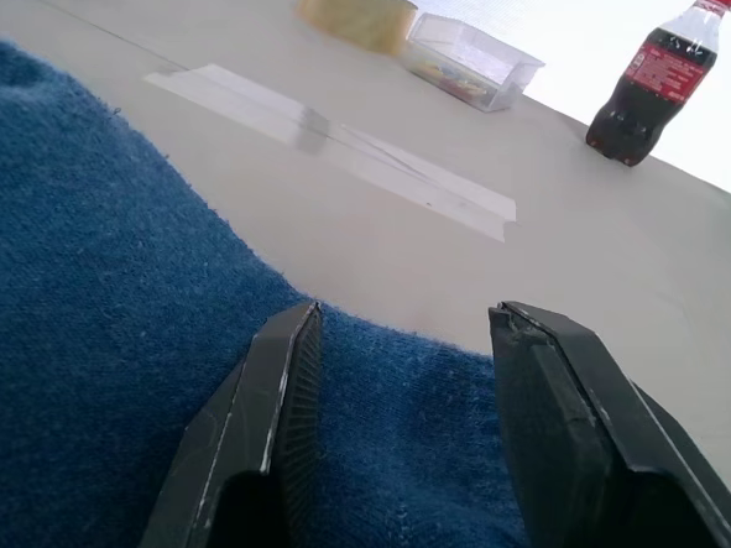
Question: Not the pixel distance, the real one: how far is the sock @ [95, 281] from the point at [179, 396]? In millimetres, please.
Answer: 22mm

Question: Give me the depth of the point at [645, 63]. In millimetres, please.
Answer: 410mm

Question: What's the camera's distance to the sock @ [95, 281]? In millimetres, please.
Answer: 75mm

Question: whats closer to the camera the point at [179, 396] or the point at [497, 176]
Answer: the point at [179, 396]

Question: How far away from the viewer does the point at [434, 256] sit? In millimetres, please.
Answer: 167mm

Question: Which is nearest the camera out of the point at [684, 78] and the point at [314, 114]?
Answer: the point at [314, 114]

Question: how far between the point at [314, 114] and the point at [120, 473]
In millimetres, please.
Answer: 201mm

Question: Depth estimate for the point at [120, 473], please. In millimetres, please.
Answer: 65mm

